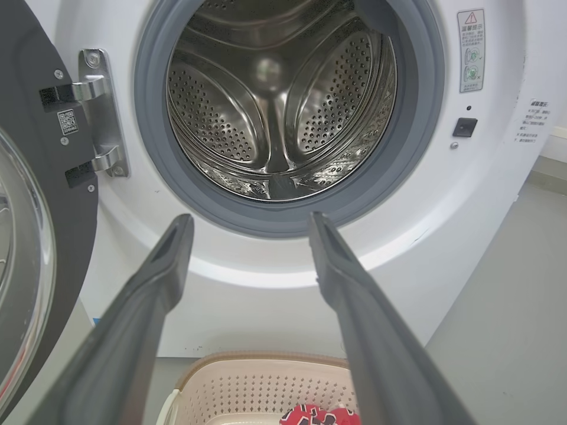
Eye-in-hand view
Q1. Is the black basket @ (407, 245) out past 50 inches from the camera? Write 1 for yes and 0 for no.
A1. This image doesn't seem to have a black basket in it.

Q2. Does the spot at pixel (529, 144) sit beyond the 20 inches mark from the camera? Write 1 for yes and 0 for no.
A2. 0

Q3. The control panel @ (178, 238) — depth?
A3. I don't see a control panel.

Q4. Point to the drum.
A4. (282, 106)

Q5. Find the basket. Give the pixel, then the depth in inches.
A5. (258, 383), 18.8 inches

